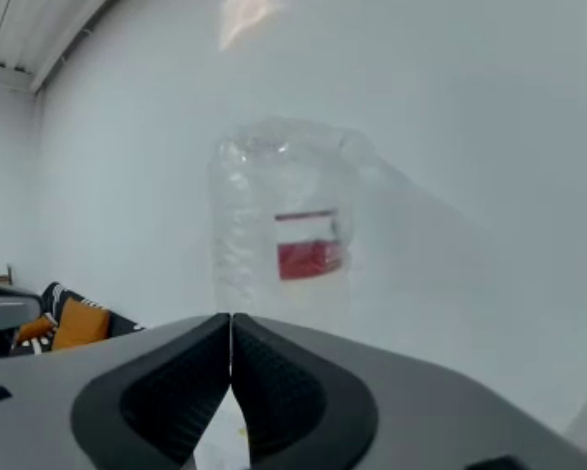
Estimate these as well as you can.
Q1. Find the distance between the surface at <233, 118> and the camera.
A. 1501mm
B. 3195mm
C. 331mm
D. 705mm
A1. D.

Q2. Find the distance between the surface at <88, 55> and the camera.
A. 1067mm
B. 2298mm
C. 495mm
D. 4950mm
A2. A.

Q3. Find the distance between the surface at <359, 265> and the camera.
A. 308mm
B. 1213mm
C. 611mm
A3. C.

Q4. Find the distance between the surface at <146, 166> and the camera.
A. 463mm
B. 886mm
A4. B.

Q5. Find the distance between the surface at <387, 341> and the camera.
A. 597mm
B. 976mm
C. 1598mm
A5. A.

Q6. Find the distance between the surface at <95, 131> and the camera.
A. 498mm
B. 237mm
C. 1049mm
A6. C.

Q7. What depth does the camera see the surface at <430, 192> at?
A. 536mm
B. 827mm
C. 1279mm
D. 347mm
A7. A.

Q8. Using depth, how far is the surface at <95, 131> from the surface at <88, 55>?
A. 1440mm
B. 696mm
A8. B.

